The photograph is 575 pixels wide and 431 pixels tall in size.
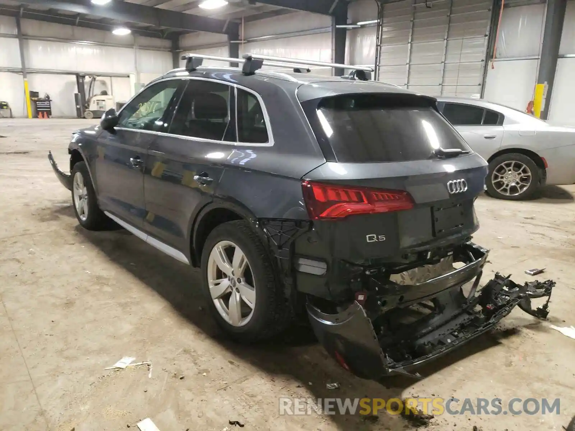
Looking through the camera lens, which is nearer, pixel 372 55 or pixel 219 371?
pixel 219 371

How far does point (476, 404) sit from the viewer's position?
2236mm

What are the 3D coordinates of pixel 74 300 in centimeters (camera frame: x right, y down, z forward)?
(-157, 62, 320)

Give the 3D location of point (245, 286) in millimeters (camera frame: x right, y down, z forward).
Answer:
(-244, 412, 2529)

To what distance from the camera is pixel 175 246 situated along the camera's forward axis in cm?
312

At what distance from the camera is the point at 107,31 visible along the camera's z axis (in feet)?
82.9

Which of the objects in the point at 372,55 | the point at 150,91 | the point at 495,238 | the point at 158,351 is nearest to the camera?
the point at 158,351

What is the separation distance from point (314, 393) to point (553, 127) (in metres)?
5.85

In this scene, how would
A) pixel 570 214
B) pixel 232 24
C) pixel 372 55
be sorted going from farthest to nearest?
pixel 232 24 > pixel 372 55 > pixel 570 214

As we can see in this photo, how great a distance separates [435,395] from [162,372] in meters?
1.48

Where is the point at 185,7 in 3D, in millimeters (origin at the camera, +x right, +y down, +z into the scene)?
(-4390, -9006, 18750)

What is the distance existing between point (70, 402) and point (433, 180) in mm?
2162

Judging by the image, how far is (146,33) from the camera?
26.2m

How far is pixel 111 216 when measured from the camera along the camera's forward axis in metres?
4.02

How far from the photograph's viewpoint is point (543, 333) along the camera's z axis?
2.91 meters

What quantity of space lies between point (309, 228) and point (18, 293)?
2.48m

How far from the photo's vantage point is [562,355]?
2670 millimetres

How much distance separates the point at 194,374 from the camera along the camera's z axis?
2.39m

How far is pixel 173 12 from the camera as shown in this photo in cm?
1855

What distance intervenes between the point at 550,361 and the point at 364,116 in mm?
1850

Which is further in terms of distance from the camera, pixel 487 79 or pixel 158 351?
pixel 487 79

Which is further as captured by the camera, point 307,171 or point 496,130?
point 496,130

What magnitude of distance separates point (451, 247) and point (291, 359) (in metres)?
1.14
